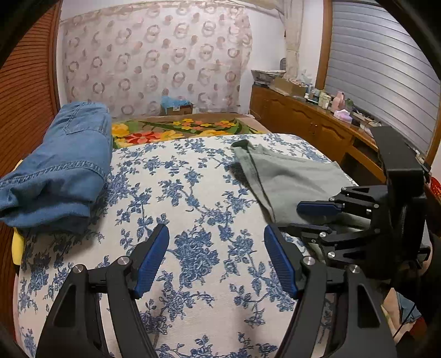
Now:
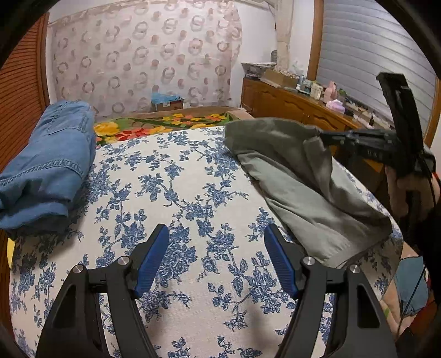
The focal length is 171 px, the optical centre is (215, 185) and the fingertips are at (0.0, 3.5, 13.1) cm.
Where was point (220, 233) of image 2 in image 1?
[240, 238]
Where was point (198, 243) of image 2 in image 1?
[220, 246]
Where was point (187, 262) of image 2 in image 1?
[210, 264]
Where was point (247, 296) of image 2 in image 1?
[265, 295]
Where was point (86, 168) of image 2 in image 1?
[107, 170]
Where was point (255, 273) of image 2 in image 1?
[272, 274]
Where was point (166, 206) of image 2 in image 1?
[188, 211]
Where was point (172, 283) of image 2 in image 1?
[196, 284]
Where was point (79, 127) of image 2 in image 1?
[99, 129]
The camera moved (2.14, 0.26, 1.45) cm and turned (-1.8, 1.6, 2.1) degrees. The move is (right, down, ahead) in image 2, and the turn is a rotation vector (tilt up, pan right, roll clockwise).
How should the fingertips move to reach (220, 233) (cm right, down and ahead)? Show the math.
Same point in image 1: (240, 238)
Lens distortion: small
Without the rotation = (240, 238) rotated by (1.8, -1.6, -2.1) degrees = (237, 231)
Disparity in x = 237 - 220 = 17 px
Pixels from centre = 237 - 215 = 22 px
Depth = (focal length * move right - pixels from centre * move ahead) / disparity = (171 * 2.14 - 22 * 1.45) / 17 = (365.94 - 31.9) / 17 = 334.04 / 17 = 19.6 cm
Right of the camera = (x - centre x) * depth / focal length = (220 - 215) * 19.6 / 171 = 0.6 cm
Down from the camera = (y - centre y) * depth / focal length = (233 - 185) * 19.6 / 171 = 5.5 cm
Offset = (right, down, depth) - fingertips = (0.6, 5.5, 19.6) - (0.0, 3.5, 13.1) = (0.6, 2.0, 6.5) cm
Between the fingers? no
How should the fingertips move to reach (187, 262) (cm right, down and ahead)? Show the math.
Same point in image 1: (210, 264)
Lens distortion: too large to triangulate
Estimated depth ~ 16.1 cm
Right of the camera ~ -2.9 cm
Down from the camera ~ 7.8 cm
Offset = (right, down, depth) - fingertips = (-2.9, 7.8, 16.1) - (0.0, 3.5, 13.1) = (-2.9, 4.3, 3.0) cm
Between the fingers? no
